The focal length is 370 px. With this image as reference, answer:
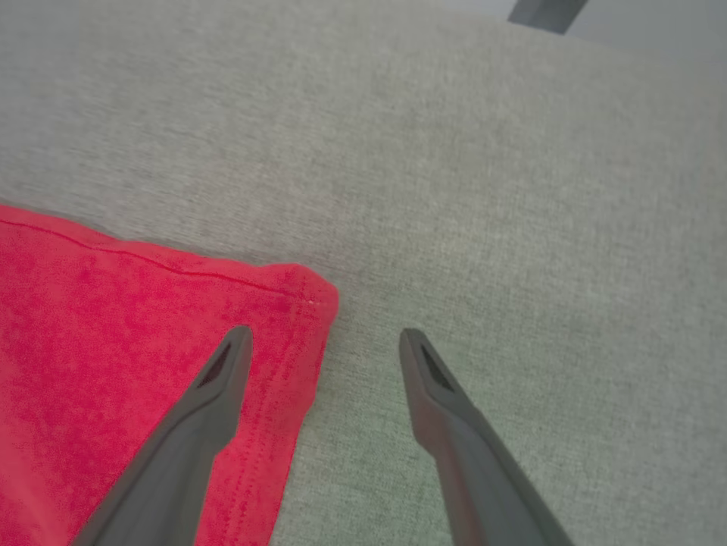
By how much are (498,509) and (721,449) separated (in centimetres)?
16.2

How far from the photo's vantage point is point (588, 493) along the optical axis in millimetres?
152

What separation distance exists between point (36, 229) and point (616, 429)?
0.25 metres

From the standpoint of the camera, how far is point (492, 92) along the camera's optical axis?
0.19 metres

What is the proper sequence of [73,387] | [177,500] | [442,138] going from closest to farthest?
[177,500], [73,387], [442,138]

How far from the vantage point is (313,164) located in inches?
6.43

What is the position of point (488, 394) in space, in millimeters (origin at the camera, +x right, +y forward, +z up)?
(49, 154, -48)

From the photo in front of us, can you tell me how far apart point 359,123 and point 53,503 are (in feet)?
0.64

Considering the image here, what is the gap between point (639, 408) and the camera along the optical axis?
16.0 centimetres

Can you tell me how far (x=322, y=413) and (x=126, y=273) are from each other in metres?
0.10

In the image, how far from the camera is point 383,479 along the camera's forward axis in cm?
14.4

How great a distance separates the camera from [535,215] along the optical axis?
6.79 inches

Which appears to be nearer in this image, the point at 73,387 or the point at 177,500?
the point at 177,500

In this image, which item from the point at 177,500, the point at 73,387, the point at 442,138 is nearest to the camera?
the point at 177,500

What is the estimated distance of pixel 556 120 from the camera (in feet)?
0.61

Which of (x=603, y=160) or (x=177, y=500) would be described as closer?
(x=177, y=500)

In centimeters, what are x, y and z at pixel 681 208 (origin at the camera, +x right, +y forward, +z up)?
(14.7, 18.4, 3.0)

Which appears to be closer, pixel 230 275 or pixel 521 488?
pixel 521 488

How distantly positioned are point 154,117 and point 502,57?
17.2cm

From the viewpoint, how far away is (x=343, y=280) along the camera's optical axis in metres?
0.15

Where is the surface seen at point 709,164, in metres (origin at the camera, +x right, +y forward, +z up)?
(0.168, 0.193, 0.053)

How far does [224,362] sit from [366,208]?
3.84 inches

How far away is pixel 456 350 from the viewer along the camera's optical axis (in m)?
0.15
